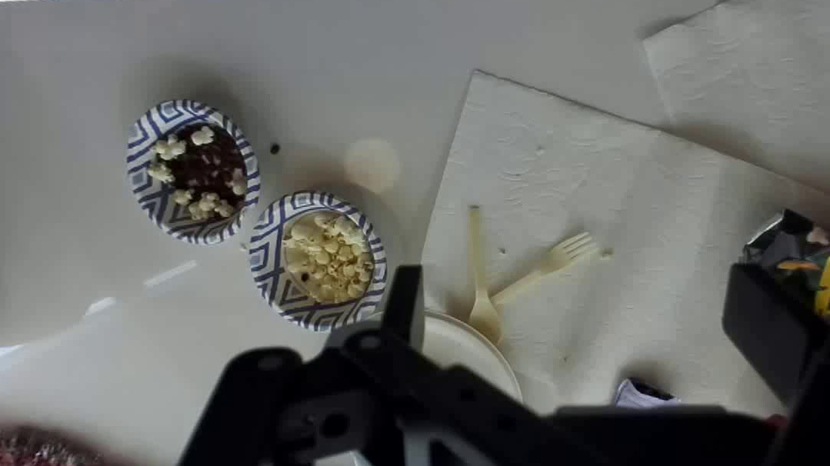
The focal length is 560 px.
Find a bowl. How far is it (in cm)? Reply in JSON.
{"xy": [178, 114], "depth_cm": 57.7}
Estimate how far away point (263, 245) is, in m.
0.591
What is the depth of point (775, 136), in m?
0.488
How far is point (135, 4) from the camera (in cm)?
58.3
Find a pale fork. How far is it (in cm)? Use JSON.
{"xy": [578, 246], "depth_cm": 54.6}
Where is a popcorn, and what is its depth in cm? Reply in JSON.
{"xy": [201, 137], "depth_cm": 59.2}
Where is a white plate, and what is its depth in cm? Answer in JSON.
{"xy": [455, 344], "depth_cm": 59.5}
